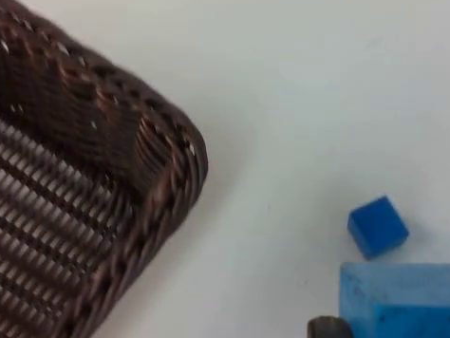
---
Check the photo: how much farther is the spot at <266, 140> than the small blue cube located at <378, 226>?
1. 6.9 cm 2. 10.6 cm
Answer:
1
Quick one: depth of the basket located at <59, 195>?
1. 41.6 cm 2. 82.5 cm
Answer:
1
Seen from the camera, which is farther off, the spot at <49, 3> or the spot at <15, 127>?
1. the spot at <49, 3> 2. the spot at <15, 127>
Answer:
1
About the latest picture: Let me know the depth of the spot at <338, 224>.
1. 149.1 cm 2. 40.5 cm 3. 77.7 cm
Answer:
2
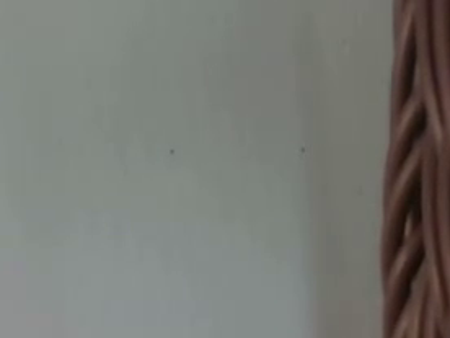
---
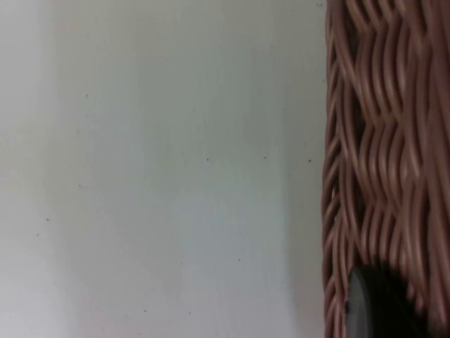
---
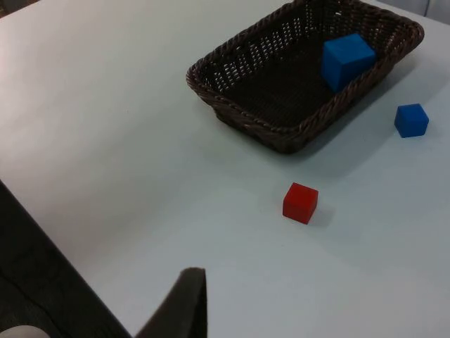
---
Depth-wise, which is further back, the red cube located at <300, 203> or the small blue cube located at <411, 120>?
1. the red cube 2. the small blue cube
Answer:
2
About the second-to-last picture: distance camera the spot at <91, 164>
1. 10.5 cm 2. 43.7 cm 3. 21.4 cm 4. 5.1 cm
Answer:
3
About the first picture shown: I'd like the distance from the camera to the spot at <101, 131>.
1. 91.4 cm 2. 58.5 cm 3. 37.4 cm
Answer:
3
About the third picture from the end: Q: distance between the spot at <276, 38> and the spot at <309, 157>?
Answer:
3.1 cm
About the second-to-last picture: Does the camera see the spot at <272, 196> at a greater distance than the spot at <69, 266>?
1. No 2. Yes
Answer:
2
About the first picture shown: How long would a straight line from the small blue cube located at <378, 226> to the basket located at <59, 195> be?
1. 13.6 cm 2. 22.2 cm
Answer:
2
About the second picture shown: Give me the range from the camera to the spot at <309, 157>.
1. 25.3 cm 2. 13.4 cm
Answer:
1
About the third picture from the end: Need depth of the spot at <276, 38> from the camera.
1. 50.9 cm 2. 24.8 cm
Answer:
2
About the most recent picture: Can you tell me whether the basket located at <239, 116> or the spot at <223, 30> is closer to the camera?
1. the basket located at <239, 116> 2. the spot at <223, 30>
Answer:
1
